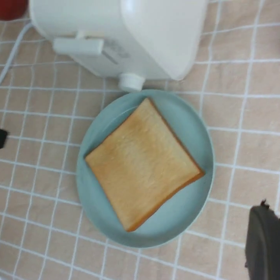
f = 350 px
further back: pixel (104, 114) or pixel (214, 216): pixel (104, 114)
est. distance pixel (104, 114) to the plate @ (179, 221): 17.0cm
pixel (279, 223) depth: 9.6cm
